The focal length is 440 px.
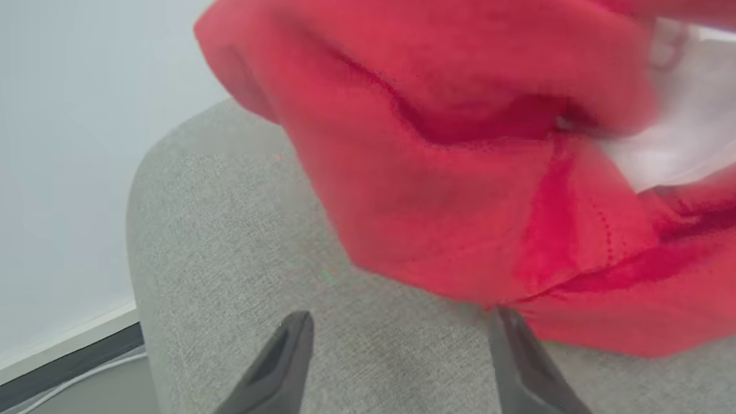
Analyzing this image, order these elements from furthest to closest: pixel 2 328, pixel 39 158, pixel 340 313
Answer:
pixel 2 328 → pixel 39 158 → pixel 340 313

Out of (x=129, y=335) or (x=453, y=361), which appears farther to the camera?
(x=129, y=335)

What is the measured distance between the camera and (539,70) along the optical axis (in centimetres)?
9.7

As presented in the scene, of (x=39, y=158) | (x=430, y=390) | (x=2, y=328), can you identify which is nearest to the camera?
(x=430, y=390)

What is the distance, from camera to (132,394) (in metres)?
0.56

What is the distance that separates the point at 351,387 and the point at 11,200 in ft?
1.68

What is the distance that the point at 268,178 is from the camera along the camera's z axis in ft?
0.78

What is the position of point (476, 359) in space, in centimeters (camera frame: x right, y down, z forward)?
(3.4, 4.8, 13.2)

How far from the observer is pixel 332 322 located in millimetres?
163

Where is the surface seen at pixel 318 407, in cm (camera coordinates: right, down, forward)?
(-1.7, 6.9, 14.4)

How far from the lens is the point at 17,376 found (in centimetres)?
58.6

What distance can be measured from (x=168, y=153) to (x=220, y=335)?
0.16 meters

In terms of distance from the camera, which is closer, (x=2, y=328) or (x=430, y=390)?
(x=430, y=390)

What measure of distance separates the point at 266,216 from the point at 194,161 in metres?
0.09

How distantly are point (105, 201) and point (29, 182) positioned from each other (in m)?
0.07

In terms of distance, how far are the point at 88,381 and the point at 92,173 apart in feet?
0.95

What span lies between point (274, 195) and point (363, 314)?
0.302 feet

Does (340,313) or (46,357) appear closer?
(340,313)

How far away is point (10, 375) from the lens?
0.58m

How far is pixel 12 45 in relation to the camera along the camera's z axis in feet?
1.38

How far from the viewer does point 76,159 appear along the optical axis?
495 mm

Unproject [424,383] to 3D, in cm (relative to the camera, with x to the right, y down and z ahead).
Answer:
(1.8, 5.6, 13.3)

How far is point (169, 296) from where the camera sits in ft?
0.69
